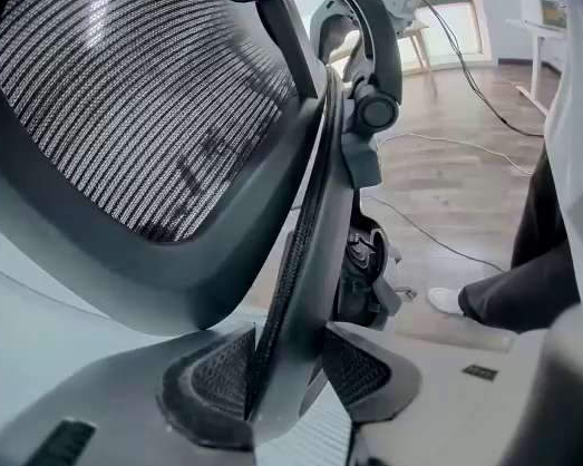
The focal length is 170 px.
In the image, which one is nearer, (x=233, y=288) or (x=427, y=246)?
(x=233, y=288)

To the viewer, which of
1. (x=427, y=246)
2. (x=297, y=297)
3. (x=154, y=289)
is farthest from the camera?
(x=427, y=246)

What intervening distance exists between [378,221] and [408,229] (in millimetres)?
214

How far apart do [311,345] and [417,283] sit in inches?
42.14

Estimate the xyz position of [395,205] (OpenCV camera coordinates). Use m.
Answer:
(0.743, -0.203, 1.103)

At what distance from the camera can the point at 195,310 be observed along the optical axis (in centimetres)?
8.2

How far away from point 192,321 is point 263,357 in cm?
4.7

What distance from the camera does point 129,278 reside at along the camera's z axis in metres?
0.061

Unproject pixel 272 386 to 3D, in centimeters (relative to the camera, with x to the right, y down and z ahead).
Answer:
(-1.1, 9.5, 8.0)

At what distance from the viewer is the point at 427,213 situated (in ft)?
3.130

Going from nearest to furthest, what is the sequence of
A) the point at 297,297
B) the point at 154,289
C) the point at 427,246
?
the point at 154,289, the point at 297,297, the point at 427,246

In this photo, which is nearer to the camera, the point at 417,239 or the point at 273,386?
the point at 273,386

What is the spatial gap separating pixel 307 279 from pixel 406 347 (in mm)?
64

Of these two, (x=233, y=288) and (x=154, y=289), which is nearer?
(x=154, y=289)

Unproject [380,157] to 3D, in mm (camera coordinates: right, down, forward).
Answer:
(776, -662, 1321)

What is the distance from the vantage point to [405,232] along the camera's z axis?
999 millimetres

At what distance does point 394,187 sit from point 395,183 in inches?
1.72

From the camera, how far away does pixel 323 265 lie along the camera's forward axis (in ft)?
0.346

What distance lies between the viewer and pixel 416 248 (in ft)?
3.033

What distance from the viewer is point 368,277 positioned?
338mm

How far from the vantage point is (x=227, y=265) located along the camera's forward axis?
93 mm

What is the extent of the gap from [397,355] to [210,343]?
0.088 meters

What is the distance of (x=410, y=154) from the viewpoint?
1.173 meters
